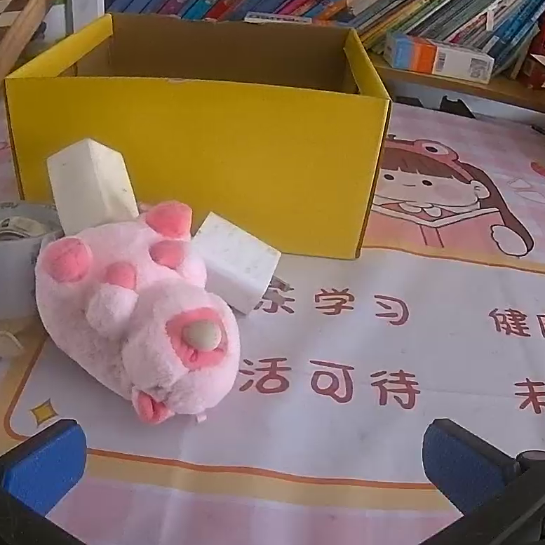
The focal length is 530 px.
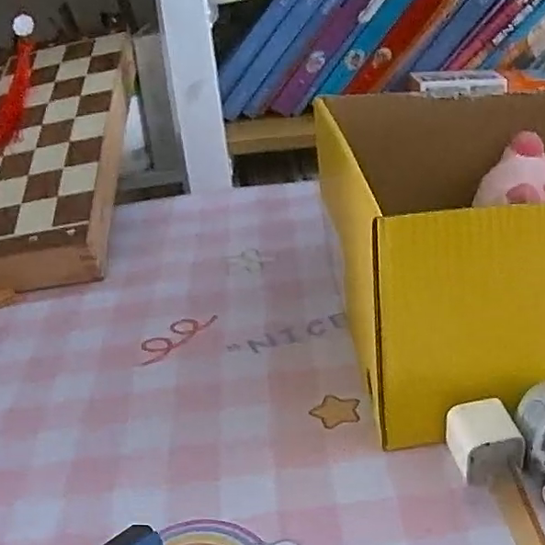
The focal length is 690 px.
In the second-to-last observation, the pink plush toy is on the left.
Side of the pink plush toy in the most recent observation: right.
